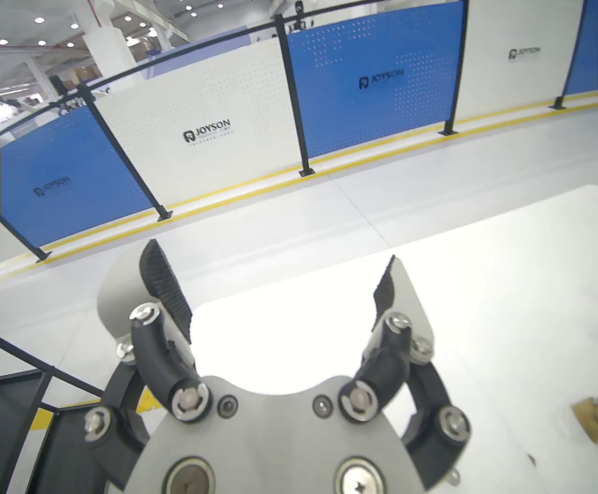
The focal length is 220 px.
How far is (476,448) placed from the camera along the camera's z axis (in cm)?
22.8

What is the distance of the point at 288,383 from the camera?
33.4 cm

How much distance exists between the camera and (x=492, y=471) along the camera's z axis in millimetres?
208

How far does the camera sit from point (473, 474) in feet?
0.693

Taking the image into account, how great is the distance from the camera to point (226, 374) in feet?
1.186
